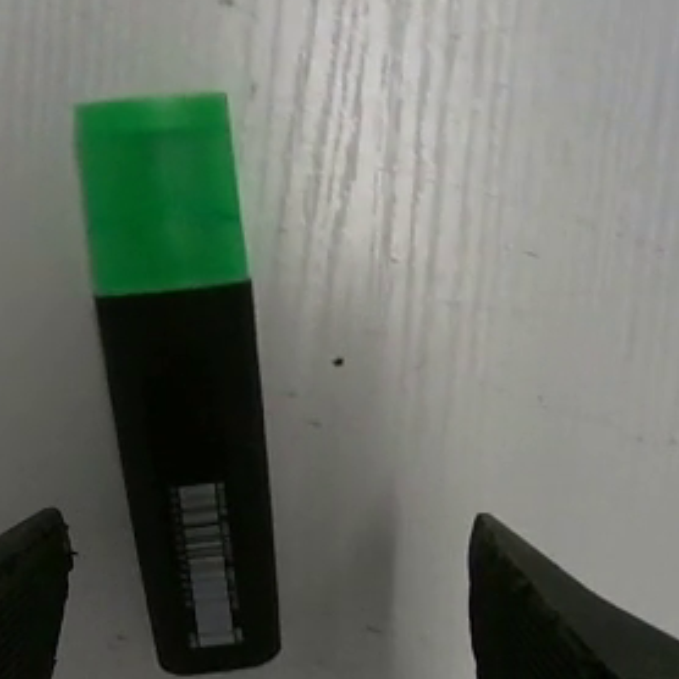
Input: How long is the green-capped marker @ (181,392) in reality? (in cm) Digits only.
Output: 10.5
